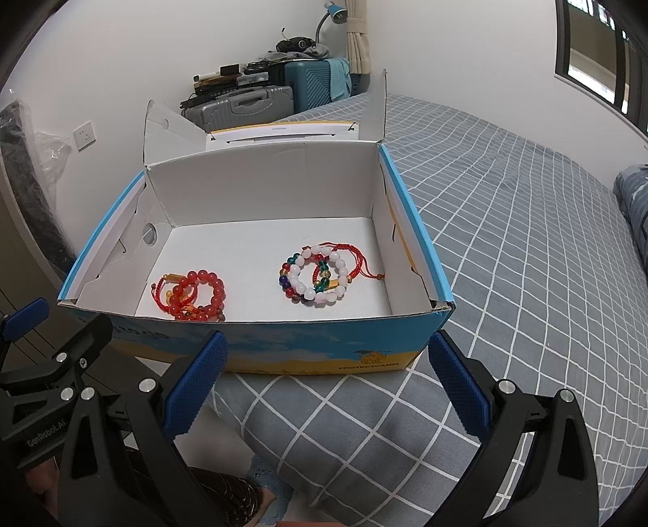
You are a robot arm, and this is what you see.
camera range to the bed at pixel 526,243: 355 mm.
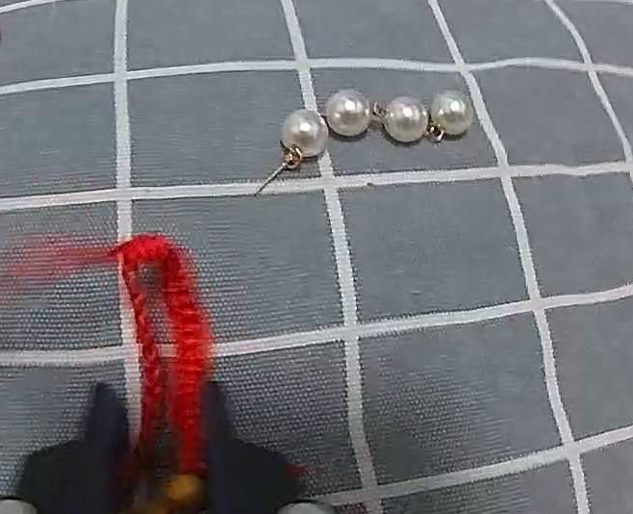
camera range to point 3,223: 124 mm.
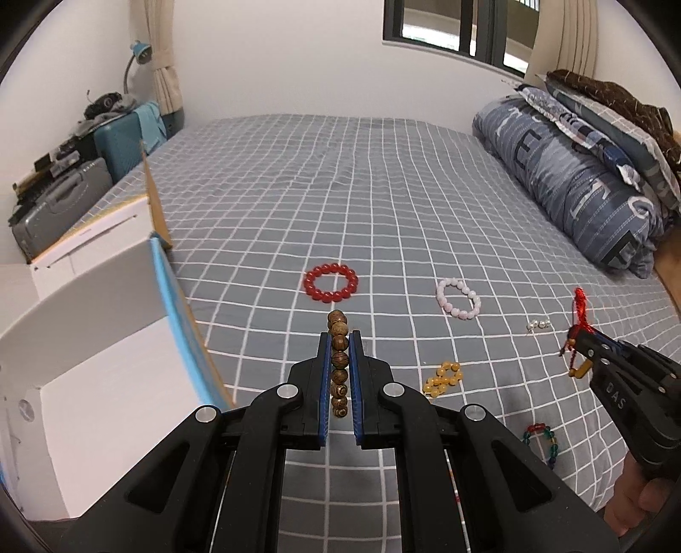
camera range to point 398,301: 346 mm.
